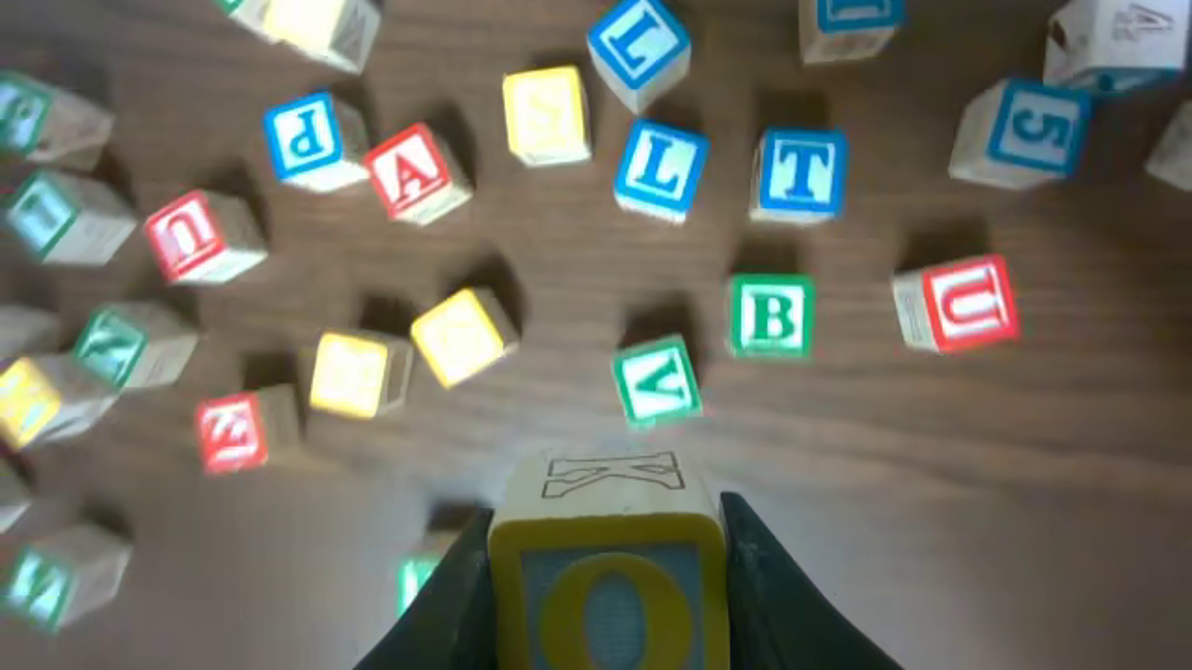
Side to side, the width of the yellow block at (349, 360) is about 0.03 m.
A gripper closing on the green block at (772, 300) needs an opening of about 0.03 m.
